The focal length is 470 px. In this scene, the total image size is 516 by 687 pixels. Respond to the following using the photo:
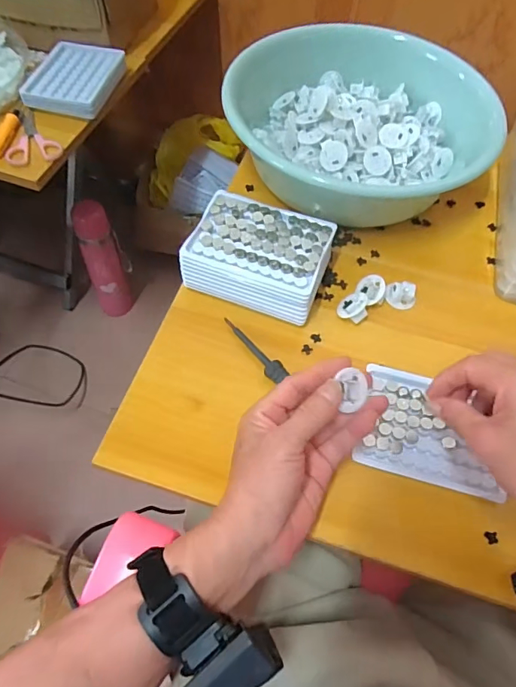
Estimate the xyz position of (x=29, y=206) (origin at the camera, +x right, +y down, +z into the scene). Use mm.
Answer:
(-470, -282, 963)

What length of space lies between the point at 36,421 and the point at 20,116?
1.685 ft

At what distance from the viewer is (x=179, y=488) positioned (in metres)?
0.38

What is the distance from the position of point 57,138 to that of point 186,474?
435mm

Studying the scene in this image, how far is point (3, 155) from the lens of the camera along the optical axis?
53.3 cm

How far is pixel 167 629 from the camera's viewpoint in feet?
0.91

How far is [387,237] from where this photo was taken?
51.8 centimetres

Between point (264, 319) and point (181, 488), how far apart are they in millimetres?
174

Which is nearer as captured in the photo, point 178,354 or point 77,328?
point 178,354

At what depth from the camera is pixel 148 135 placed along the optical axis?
1.02 meters

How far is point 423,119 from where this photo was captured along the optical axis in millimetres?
563

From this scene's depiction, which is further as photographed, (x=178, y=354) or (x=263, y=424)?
(x=178, y=354)

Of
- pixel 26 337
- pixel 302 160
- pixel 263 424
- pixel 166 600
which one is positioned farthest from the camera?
pixel 26 337

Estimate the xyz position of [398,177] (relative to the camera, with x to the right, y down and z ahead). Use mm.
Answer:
(158, -187, 527)

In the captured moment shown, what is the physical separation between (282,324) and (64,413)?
586 mm

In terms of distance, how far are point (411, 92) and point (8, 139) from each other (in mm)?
477

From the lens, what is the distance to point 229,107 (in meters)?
0.47

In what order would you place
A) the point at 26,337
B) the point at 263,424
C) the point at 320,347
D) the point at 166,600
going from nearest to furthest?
the point at 166,600 < the point at 263,424 < the point at 320,347 < the point at 26,337

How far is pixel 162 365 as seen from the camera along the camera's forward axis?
0.42 meters

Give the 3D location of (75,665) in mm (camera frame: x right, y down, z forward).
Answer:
(-104, 183, 266)

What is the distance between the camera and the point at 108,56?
59.9 centimetres

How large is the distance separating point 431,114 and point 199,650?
0.59 metres

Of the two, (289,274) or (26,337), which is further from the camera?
(26,337)
